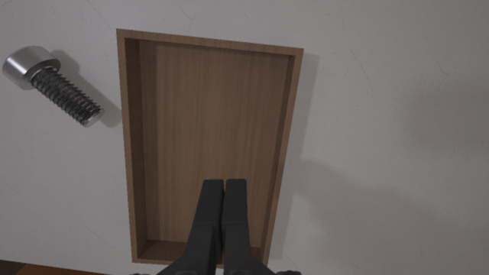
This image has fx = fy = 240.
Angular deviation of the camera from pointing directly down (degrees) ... 19
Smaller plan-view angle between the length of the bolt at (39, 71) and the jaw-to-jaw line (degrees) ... 47
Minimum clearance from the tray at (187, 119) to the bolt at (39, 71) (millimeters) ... 20
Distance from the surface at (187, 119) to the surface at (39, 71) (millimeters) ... 103
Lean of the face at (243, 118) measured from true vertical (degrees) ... 90
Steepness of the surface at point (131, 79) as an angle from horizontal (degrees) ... 90
